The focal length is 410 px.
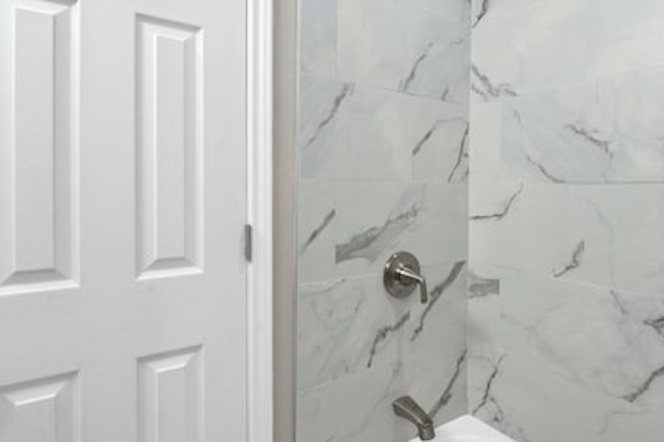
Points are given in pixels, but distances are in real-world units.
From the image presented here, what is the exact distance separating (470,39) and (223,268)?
1.14 metres

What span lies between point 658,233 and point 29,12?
1.46m

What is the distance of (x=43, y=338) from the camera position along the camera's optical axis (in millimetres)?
931

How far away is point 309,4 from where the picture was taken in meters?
1.14

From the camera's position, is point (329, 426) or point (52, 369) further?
point (329, 426)

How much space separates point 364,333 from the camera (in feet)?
4.05

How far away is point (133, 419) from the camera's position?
1007mm

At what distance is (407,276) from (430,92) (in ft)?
2.02

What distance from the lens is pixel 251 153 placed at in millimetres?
1098

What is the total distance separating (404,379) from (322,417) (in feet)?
0.96

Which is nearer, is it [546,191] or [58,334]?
[58,334]

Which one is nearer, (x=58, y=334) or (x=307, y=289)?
(x=58, y=334)

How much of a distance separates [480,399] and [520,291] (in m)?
0.45

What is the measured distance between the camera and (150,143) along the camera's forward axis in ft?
3.32

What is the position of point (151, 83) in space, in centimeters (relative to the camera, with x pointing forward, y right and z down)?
(101, -39, -31)

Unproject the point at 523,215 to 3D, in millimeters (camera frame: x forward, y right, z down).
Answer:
(1231, 626, -19)

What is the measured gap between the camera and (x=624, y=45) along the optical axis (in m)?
0.96

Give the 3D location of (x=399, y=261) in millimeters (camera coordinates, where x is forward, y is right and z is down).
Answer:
(1273, 225, 128)

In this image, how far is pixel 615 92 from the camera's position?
982mm

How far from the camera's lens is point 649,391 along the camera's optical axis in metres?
0.92

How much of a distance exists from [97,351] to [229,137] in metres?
0.56
